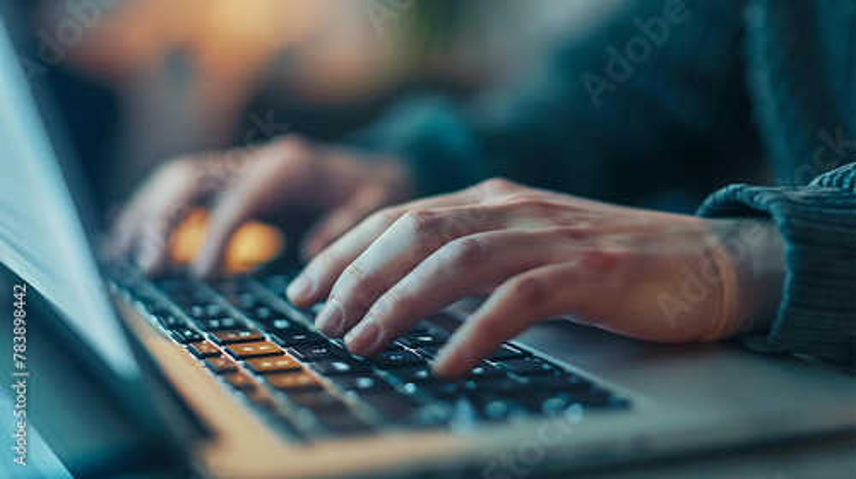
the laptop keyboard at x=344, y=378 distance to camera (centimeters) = 44.0
